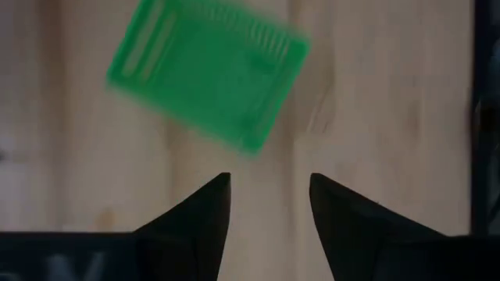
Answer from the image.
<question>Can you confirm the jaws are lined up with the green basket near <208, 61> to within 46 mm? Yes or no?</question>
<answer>No</answer>
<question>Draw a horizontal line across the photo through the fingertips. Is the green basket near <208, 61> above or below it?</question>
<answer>Above</answer>
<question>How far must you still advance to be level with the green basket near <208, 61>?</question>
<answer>About 19.1 cm</answer>
